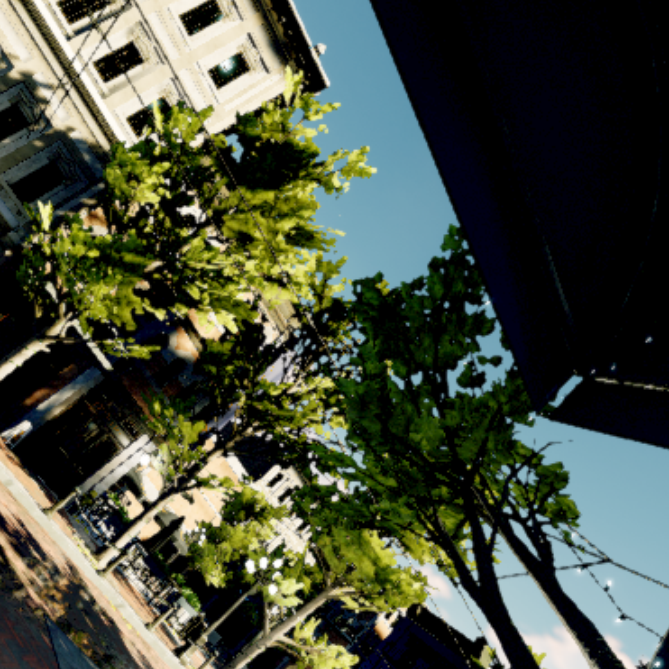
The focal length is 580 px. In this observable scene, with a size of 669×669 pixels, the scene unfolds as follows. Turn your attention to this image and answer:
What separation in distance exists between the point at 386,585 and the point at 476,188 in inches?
618

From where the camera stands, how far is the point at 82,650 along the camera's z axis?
7204 mm

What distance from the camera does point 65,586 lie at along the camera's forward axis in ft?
29.7

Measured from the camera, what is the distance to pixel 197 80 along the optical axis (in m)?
16.8

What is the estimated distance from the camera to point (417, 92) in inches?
75.0

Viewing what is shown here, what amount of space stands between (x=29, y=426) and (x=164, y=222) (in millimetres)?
6743

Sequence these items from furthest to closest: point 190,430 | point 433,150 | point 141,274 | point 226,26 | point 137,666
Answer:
point 226,26 → point 190,430 → point 141,274 → point 137,666 → point 433,150

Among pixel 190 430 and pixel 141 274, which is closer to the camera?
pixel 141 274

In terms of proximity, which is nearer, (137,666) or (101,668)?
(101,668)

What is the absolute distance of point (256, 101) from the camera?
18.1 meters

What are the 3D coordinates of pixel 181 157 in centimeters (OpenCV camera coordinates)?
(-327, -369, 1191)

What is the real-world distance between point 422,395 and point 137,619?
39.3 feet

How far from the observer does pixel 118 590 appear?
13.3 metres

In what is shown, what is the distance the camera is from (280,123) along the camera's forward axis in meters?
12.1

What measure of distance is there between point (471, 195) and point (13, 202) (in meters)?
15.5

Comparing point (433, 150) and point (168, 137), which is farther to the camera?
point (168, 137)

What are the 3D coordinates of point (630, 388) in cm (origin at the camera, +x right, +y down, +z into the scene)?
(109, 21, 235)

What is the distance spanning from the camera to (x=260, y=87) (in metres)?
18.1

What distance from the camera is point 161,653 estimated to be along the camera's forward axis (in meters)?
13.0

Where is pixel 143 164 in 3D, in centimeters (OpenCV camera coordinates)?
(-390, -340, 1133)

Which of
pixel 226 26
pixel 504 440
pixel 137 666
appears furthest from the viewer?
pixel 226 26

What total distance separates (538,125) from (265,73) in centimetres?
1796

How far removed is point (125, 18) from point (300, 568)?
16.6 metres
